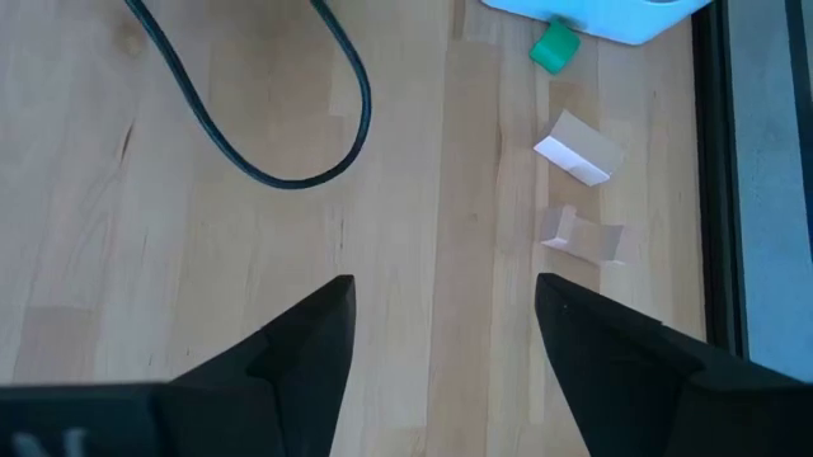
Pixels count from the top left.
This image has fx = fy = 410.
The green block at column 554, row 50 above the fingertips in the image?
yes

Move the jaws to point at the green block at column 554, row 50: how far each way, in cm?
11.9 centimetres right / 7.4 centimetres up

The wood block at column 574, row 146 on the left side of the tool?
no

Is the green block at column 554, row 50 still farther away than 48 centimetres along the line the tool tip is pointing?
no

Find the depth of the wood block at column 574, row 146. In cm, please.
32.7 centimetres

